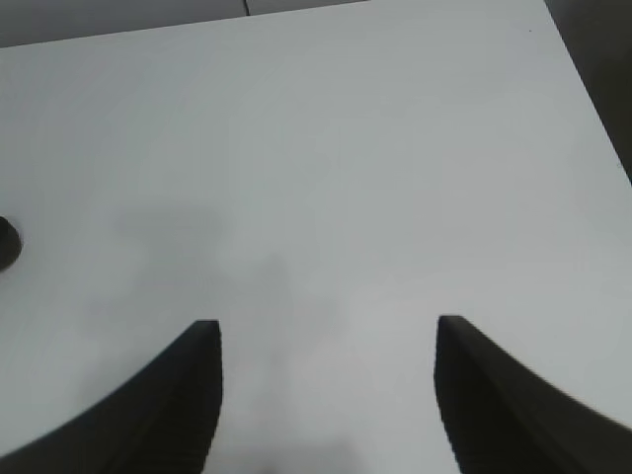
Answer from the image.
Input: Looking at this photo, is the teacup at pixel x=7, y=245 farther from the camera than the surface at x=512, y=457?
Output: yes
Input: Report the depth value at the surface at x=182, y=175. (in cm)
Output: ~46 cm
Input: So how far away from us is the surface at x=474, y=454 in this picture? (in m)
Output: ~0.10 m
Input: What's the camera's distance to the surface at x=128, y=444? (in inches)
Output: ~3 in
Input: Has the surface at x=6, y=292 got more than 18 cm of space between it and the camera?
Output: yes
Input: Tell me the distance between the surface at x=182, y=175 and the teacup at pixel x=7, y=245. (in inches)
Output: ~6 in
